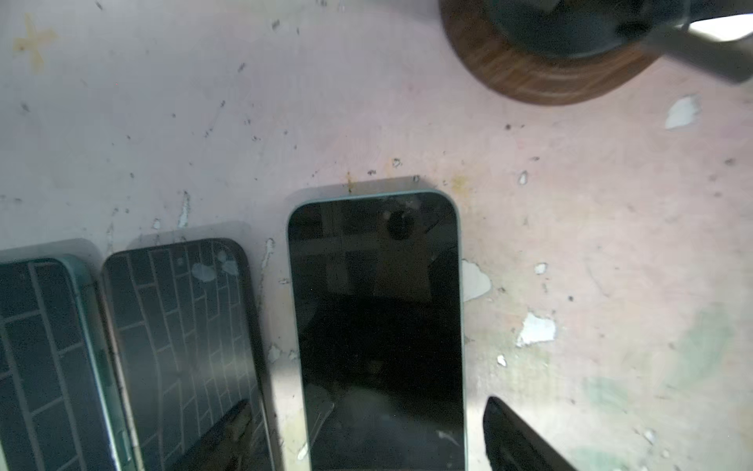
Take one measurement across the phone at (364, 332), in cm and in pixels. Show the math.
True size ≈ 7.1 cm
Edges: (298, 335), (462, 329)
Apparent size = sqrt((462 - 298)^2 + (335 - 329)^2) = 164 px
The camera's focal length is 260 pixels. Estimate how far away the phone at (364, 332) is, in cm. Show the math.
Depth = focal length * true size / apparent size = 260 * 7.1 / 164 = 11.3 cm
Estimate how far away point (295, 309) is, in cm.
11.7
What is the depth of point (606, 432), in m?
0.114
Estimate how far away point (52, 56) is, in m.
0.127
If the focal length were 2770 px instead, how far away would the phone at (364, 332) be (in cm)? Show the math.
Depth = focal length * true size / apparent size = 2770 * 7.1 / 164 = 119.9 cm
